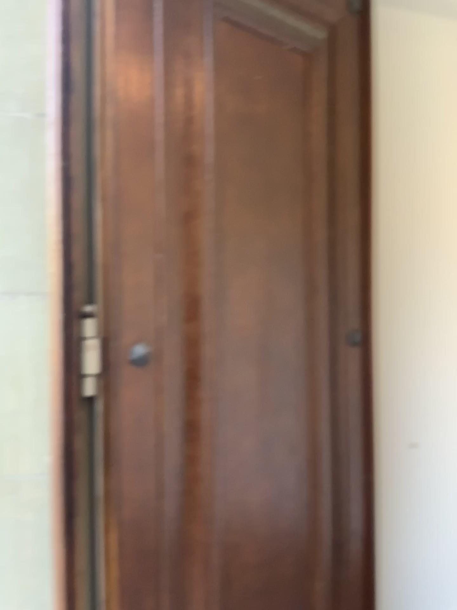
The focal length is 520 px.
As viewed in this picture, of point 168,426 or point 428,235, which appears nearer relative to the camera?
point 168,426

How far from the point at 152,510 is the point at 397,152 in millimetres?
1825

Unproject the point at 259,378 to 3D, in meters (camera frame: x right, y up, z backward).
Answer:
(0.10, -0.26, -1.68)

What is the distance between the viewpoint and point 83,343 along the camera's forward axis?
135cm

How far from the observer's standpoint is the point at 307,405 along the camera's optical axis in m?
1.81

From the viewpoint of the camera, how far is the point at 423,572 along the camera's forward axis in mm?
2359

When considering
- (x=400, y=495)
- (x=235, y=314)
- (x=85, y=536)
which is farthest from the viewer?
(x=400, y=495)

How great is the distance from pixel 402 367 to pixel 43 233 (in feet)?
5.48

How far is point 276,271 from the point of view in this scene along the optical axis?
5.70ft

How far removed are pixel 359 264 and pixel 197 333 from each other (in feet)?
2.75

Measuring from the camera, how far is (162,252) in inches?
57.0

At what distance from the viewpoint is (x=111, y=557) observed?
4.41 ft

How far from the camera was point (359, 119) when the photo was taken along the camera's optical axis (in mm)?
2027

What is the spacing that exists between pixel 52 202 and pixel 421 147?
1.77 m

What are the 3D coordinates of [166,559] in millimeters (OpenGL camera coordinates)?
(-170, -728, -1438)

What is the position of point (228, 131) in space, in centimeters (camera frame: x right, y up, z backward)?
(0, 52, -160)

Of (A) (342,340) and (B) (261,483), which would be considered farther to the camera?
(A) (342,340)

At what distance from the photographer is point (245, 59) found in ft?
5.41

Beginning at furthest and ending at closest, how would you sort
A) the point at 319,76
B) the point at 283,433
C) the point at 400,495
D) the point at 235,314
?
1. the point at 400,495
2. the point at 319,76
3. the point at 283,433
4. the point at 235,314

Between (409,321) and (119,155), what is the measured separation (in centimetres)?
157

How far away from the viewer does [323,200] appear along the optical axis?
1908 mm

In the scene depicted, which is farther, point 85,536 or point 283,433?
point 283,433

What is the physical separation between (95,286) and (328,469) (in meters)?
1.13
